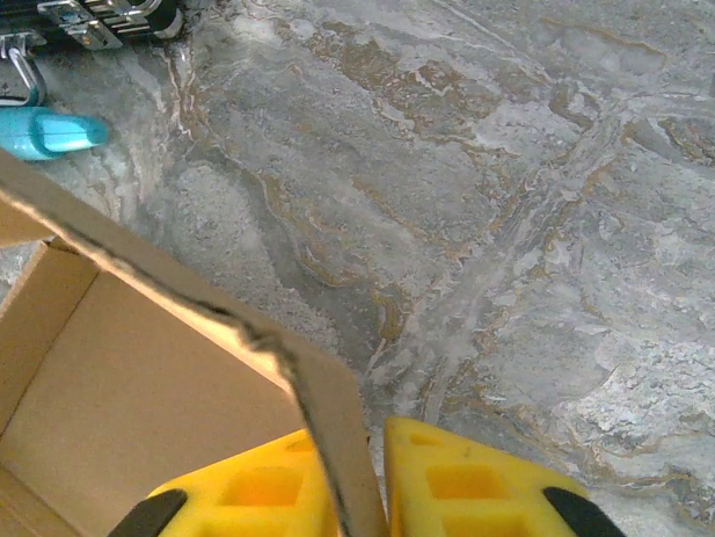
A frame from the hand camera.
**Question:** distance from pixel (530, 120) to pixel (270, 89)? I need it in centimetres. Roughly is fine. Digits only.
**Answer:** 15

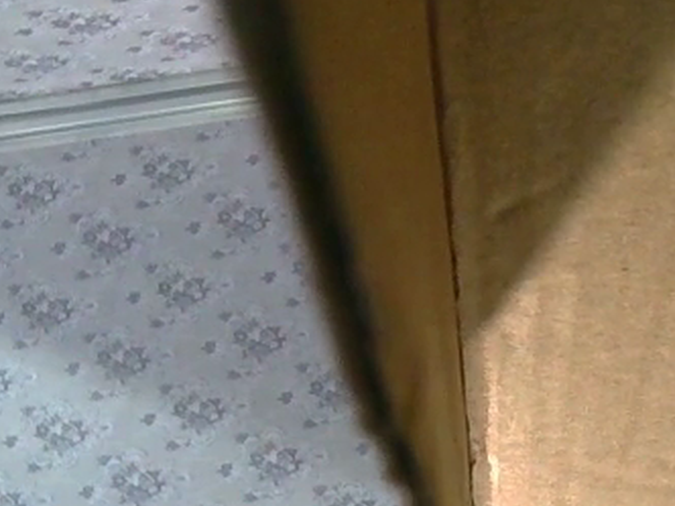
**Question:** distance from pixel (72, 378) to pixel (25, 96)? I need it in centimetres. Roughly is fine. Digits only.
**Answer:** 27

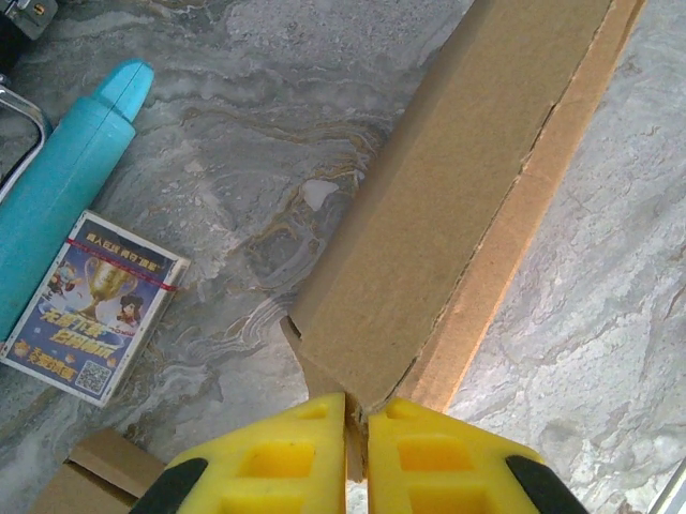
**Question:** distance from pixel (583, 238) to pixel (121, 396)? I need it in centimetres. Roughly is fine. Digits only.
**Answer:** 30

